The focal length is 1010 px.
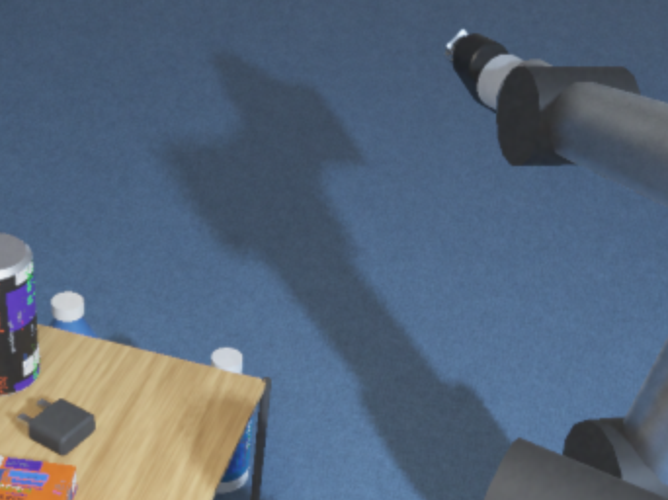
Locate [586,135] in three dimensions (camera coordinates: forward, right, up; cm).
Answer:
(89.4, 21.8, 9.8)

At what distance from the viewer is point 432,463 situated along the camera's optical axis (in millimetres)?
1096

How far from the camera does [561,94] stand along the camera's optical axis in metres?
0.978

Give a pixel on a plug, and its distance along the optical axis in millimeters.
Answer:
[59, 426], 756 millimeters

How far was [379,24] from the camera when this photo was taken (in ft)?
7.481

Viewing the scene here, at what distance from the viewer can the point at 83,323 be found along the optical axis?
0.963 m

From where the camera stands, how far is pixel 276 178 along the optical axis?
5.303ft

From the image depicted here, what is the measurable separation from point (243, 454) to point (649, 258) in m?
0.792

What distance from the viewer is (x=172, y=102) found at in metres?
1.818

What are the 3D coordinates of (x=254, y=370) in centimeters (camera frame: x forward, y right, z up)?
(119.8, -9.5, -14.4)

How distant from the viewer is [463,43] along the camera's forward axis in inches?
44.26

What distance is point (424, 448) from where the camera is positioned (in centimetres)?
111.6
